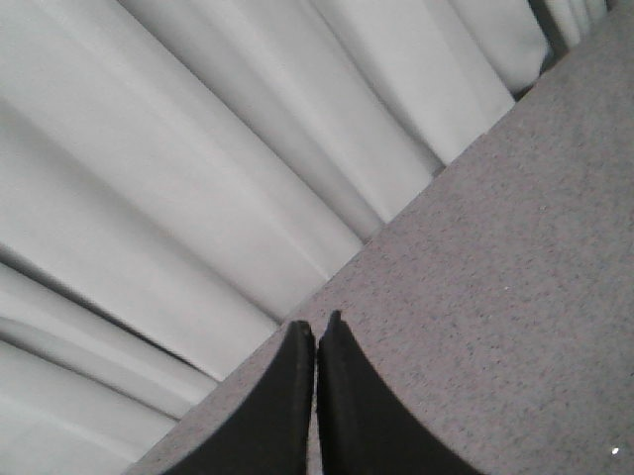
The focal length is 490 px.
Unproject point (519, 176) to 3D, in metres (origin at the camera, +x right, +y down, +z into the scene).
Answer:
(0.242, -0.050, 0.589)

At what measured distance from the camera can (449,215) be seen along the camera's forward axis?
2.003ft

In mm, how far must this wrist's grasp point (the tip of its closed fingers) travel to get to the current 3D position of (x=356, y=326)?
476

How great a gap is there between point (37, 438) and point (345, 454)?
61.7 centimetres

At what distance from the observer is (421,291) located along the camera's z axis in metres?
0.56

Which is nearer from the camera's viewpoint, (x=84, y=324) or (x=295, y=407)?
(x=295, y=407)

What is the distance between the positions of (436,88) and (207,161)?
11.59 inches

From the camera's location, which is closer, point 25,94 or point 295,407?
point 295,407

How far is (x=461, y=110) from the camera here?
2.062 feet

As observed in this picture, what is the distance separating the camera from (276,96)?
525 mm

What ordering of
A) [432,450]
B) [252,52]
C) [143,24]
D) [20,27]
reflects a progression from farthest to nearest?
[252,52]
[143,24]
[20,27]
[432,450]

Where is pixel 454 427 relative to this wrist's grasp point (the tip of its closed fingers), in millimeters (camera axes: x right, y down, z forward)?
(124, 157, 330)

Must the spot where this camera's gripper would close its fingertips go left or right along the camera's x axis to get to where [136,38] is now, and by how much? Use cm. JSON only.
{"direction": "left", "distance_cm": 15.9}

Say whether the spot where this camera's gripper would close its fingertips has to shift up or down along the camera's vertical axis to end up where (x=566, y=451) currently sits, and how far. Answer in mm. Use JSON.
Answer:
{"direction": "down", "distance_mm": 151}

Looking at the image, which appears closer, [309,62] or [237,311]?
[309,62]

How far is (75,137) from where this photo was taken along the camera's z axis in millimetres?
472

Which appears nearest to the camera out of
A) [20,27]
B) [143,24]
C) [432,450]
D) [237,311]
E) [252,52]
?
[432,450]

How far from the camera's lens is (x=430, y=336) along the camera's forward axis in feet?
1.70

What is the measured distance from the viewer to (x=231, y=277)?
614 mm

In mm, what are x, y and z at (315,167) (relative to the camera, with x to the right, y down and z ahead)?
(-3, -62, 597)

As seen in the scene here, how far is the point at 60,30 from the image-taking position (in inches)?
16.52

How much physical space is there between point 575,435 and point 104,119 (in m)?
0.49

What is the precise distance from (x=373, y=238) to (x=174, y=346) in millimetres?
285

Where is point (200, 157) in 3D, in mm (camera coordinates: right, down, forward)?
(-120, -61, 499)

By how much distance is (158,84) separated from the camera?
1.472 ft

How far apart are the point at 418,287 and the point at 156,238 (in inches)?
11.83

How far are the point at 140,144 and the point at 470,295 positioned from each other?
37.5cm
